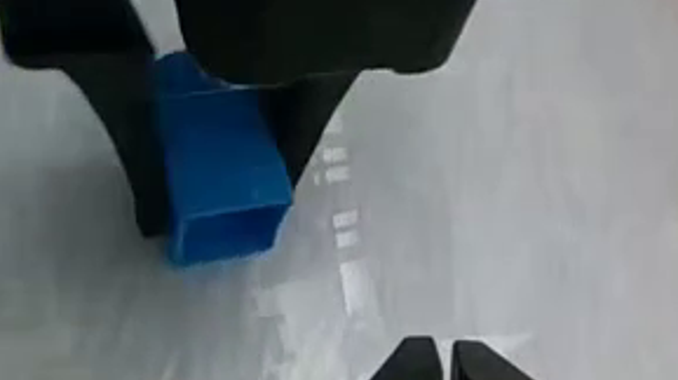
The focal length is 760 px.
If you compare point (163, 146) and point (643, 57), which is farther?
point (643, 57)

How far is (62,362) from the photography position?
20.4cm

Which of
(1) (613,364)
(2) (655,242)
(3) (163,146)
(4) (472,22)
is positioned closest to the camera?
(3) (163,146)

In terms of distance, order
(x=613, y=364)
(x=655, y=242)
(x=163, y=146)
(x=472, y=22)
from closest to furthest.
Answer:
(x=163, y=146), (x=613, y=364), (x=655, y=242), (x=472, y=22)

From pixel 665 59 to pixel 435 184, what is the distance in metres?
0.133

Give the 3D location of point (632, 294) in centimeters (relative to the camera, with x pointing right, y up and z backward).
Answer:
(10.2, -3.7, -25.9)

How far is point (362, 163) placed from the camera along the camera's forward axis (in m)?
0.259

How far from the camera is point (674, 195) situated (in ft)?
0.938

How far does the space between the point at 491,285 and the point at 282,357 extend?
7.5 centimetres

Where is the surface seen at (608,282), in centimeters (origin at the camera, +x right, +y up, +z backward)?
(9.4, -3.2, -25.9)

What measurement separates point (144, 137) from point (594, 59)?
20.1 cm

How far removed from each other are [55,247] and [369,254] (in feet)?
0.308

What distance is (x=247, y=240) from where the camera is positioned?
8.91 inches

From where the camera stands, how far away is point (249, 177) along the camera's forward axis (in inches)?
8.21

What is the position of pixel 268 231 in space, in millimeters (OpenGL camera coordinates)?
(-21, -12, -225)

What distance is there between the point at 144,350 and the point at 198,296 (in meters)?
0.022

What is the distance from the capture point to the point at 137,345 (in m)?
0.210

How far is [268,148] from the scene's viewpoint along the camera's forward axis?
0.214m

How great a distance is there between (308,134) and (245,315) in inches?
2.21

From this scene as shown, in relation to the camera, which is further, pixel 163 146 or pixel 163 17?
pixel 163 17

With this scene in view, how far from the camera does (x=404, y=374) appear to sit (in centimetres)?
8.8

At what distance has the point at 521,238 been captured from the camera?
259 millimetres

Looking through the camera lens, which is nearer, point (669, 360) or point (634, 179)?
point (669, 360)
